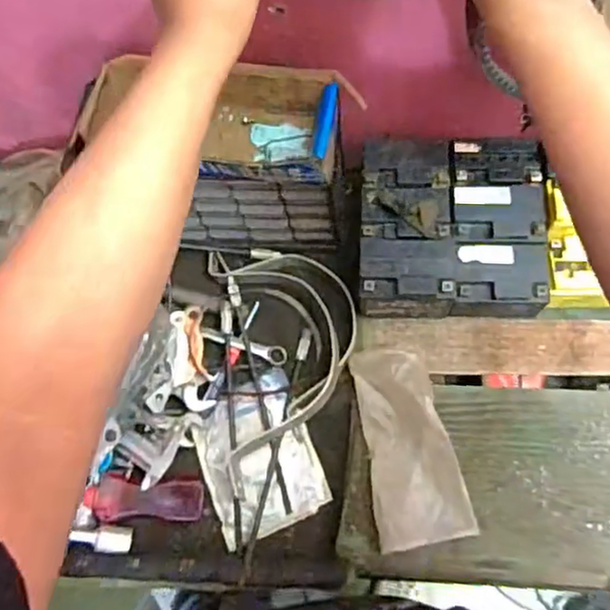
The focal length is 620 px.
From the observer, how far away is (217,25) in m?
0.367

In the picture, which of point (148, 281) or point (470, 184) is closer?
point (148, 281)

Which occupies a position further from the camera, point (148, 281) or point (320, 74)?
point (320, 74)

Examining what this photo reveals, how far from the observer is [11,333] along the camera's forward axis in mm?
319

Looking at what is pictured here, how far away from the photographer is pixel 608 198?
318 mm

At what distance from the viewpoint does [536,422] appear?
761 mm

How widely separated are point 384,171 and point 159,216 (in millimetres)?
455

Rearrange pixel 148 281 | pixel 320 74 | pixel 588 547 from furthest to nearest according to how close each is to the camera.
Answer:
pixel 588 547
pixel 320 74
pixel 148 281

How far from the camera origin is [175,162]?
0.367 m

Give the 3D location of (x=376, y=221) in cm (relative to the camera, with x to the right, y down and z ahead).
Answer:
(8.8, -10.5, 74.7)

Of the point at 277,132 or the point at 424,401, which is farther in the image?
the point at 424,401

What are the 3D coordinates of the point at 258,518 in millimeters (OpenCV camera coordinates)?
(-48, 222, 742)

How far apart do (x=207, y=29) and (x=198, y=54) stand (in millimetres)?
17

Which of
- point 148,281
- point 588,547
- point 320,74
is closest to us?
point 148,281

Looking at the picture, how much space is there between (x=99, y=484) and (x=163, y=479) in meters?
0.071

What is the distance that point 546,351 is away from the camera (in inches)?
30.86

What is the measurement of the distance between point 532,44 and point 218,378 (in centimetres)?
55.8

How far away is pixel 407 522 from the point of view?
0.732m

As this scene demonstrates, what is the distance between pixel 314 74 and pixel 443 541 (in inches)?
20.36

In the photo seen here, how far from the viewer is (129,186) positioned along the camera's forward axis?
34.9 cm

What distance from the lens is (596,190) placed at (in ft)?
1.058

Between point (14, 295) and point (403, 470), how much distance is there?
531mm

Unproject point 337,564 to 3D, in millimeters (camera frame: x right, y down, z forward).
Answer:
(37, 261, 721)
